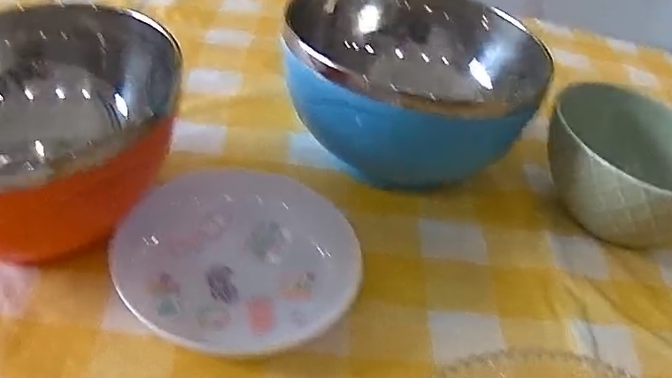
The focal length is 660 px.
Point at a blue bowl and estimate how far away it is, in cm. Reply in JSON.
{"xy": [426, 103], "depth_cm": 24.6}
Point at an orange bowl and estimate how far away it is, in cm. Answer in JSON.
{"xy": [22, 131], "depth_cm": 23.6}
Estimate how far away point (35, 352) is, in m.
0.213
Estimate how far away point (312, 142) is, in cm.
32.8
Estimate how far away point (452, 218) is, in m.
0.308
